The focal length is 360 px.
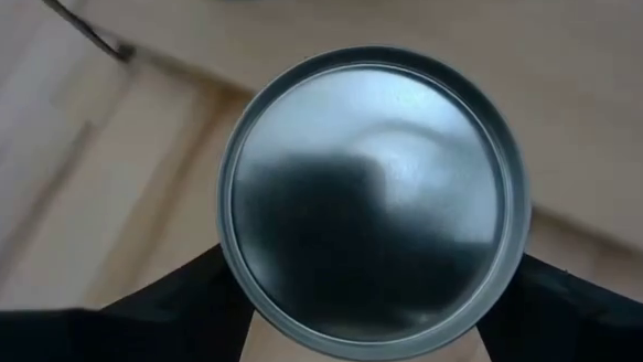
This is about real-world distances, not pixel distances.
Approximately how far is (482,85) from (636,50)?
0.098 metres

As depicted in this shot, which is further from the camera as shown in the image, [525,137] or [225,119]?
[225,119]

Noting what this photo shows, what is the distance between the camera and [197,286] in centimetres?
6.8

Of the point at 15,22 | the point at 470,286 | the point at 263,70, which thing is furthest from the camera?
the point at 15,22

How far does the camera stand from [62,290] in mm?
205

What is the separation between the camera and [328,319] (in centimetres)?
7.0

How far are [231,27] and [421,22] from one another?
0.104 metres

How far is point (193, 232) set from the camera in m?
0.215

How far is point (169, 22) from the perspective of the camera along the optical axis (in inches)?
7.47

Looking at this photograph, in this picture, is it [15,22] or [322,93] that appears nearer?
[322,93]

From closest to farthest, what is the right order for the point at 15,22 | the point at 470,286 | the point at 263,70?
1. the point at 470,286
2. the point at 263,70
3. the point at 15,22

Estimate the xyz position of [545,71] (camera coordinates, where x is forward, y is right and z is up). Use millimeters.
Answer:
(197, 127, 62)

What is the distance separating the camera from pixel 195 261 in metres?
0.081

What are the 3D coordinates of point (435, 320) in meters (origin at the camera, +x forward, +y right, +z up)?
(0.070, 0.023, -0.028)

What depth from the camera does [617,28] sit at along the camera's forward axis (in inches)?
7.96

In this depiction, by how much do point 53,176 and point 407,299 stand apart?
0.230 meters

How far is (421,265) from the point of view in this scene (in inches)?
2.83

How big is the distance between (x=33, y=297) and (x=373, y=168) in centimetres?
22.7

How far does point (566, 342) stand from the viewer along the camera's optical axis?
0.203 ft

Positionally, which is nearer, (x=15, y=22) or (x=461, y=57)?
(x=461, y=57)

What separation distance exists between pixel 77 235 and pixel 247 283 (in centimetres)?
18.8

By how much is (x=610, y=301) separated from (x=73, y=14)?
0.806 ft

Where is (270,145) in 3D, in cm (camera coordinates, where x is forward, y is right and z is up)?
(7.6, -1.1, 0.8)
